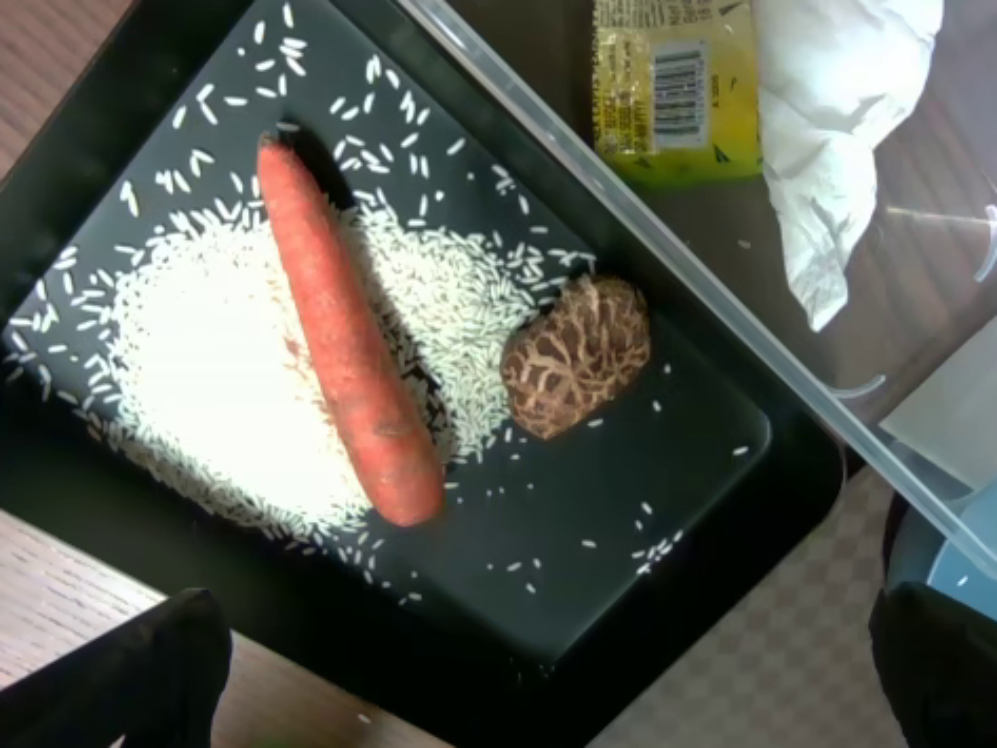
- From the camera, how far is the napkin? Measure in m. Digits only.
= 0.23
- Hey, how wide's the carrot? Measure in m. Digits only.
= 0.02
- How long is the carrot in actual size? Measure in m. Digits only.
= 0.13
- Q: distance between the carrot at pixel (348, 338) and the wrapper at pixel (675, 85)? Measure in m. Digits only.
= 0.13
